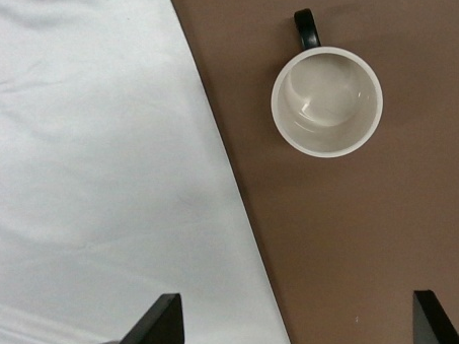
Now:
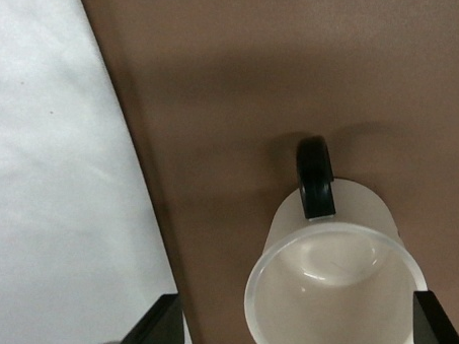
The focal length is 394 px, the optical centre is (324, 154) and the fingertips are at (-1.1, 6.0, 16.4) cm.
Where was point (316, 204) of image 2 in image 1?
[309, 45]
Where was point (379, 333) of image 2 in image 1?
[355, 134]
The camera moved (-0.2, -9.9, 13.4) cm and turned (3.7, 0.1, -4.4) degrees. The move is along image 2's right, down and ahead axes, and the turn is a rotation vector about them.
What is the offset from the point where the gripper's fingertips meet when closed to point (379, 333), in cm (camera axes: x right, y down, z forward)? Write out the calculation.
Match in image 1: (355, 134)
Lens distortion: small
Without the rotation = (355, 134) rotated by (-3.7, -0.1, 4.4) degrees = (355, 162)
Parallax in y = 162 - 333 = -171 px
Pixels from centre = 162 - 154 = 8 px
Depth = (focal length * move down - pixels from centre * move ahead) / parallax = (394 * (-9.9) - 8 * 13.4) / (-171) = (-3900.6 - 107.2) / (-171) = -4007.8 / (-171) = 23.4 cm
Right of the camera = (x - centre x) * depth / focal length = (379 - 324) * 23.4 / 394 = 3.3 cm
Down from the camera = (y - centre y) * depth / focal length = (333 - 154) * 23.4 / 394 = 10.6 cm
Offset = (right, down, depth) - fingertips = (3.3, 10.6, 23.4) - (-1.1, 6.0, 16.4) = (4.4, 4.6, 7.0) cm
If I closed now, would that point be between the fingertips? no
